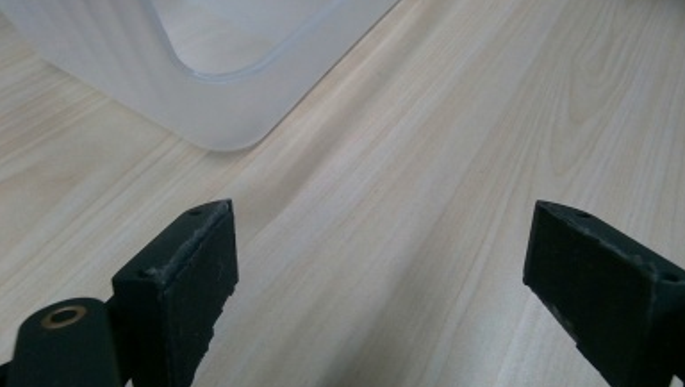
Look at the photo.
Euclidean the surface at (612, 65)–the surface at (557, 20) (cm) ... 5.0
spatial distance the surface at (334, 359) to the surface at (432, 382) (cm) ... 3.5
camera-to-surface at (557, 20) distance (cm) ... 26.7
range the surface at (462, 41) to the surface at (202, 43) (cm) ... 15.6
